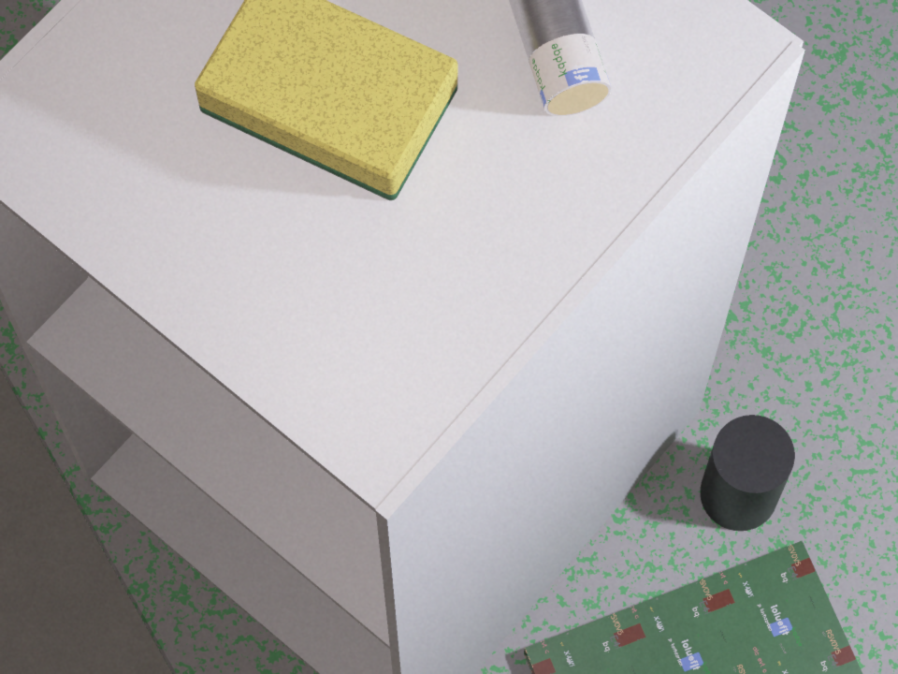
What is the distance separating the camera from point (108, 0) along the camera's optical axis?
1198mm

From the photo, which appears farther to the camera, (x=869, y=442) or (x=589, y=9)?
(x=869, y=442)

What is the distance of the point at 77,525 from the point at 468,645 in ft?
3.38

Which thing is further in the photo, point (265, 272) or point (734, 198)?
point (734, 198)

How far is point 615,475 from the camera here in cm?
157.6

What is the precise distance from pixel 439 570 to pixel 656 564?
1.311 ft

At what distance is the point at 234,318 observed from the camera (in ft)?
3.74

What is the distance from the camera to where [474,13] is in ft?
3.92

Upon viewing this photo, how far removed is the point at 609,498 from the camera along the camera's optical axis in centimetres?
161.9

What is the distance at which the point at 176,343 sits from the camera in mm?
1136

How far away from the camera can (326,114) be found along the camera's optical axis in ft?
3.76

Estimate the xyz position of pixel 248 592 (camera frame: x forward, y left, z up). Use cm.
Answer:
(164.8, 13.4, -17.0)

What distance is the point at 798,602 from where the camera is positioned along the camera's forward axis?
163.4 cm

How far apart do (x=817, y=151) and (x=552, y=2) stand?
2.113 ft

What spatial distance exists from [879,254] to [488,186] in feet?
2.11

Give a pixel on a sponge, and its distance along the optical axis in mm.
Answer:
[329, 89], 1150 mm

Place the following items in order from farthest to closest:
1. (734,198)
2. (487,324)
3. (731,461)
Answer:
(731,461) > (734,198) > (487,324)

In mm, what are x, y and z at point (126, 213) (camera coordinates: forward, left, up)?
(1159, 151, 58)
